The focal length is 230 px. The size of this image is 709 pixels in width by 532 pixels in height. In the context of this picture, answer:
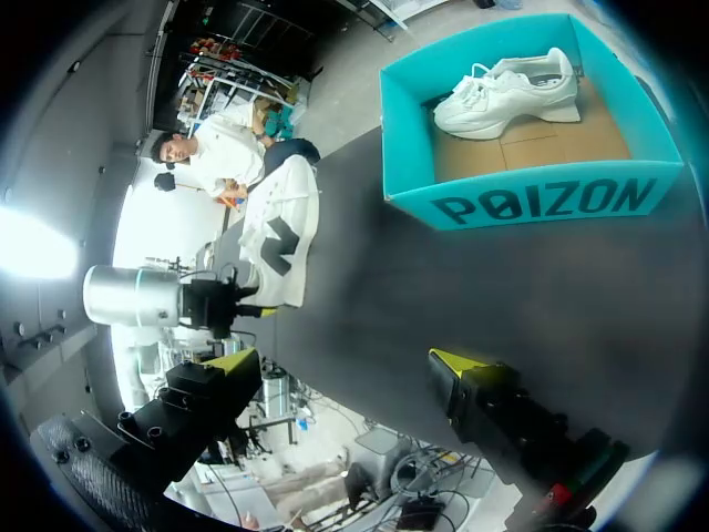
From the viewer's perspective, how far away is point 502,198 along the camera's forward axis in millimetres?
217

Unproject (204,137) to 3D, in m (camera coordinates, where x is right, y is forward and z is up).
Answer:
(-0.896, 1.105, 0.825)

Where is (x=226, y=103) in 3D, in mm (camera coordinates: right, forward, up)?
(-1801, 2517, 2480)

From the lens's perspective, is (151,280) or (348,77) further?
(348,77)

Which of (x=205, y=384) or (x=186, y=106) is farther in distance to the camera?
(x=186, y=106)

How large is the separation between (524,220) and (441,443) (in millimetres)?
405

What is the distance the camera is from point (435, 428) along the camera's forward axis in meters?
0.333

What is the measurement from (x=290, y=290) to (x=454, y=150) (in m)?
0.405

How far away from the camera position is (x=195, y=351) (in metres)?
3.132

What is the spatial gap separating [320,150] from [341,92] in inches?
30.58

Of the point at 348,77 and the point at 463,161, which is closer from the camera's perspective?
the point at 463,161

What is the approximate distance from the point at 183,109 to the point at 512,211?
438.0 cm

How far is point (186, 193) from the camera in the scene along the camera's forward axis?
377.0cm

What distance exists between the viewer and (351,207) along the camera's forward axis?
0.562 meters

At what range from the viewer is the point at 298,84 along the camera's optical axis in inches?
102.22

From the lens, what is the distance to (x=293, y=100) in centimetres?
266.7

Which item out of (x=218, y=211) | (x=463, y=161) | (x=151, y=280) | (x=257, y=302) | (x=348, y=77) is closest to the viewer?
(x=151, y=280)

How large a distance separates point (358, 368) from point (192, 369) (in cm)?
46.7

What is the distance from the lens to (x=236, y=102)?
253.6 cm

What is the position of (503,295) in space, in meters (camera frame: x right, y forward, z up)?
(0.235, 0.292, -0.040)

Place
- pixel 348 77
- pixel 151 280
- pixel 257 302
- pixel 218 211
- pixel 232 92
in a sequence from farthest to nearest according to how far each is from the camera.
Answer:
pixel 218 211 > pixel 232 92 > pixel 348 77 > pixel 257 302 > pixel 151 280

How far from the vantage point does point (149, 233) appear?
3.251 metres

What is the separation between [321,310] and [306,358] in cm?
16.5
